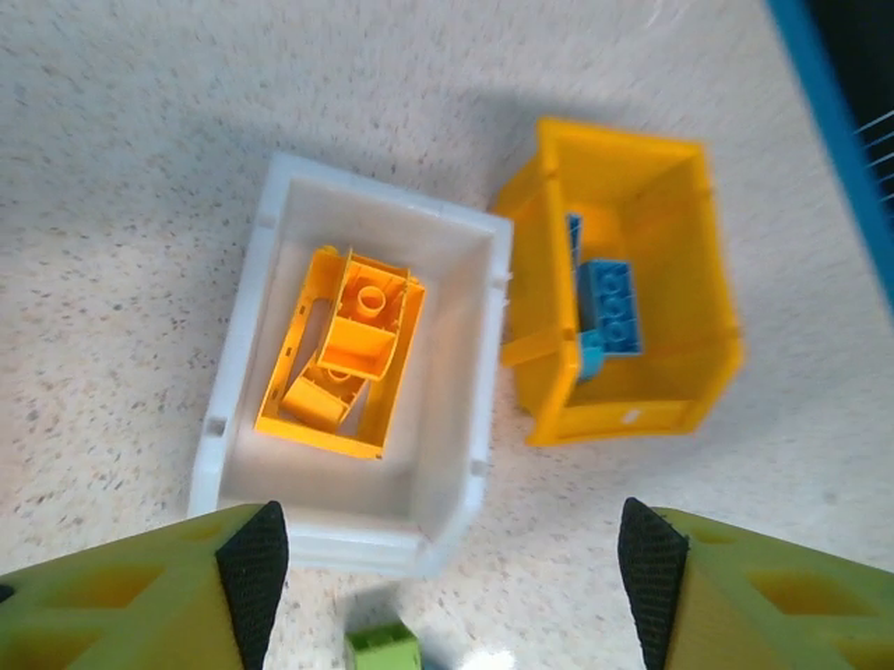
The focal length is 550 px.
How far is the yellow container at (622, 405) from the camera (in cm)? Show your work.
True size ≈ 18.1 cm
Opposite edges: (603, 129), (630, 435)
Size in the image = sqrt((630 - 603)^2 + (435 - 129)^2) = 307 px
Distance = focal length * true size / size in the image = 550 * 18.1 / 307 = 32.4 cm
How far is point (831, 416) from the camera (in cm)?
43.8
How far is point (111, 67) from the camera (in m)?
0.30
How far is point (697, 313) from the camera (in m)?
0.33
